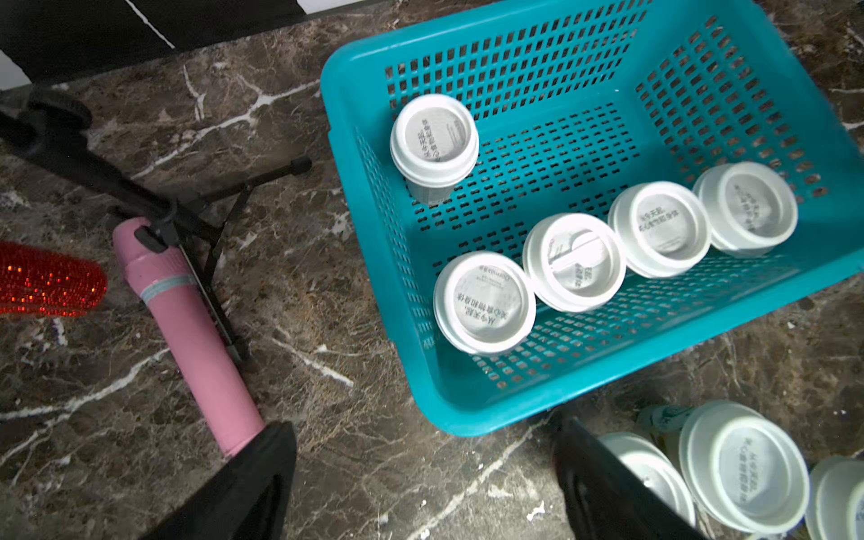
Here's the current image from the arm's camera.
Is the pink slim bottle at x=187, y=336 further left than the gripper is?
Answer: yes
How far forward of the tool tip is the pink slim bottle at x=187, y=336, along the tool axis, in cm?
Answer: 12.9 cm
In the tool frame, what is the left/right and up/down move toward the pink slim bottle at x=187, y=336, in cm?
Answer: left by 18.9 cm; down by 7.1 cm
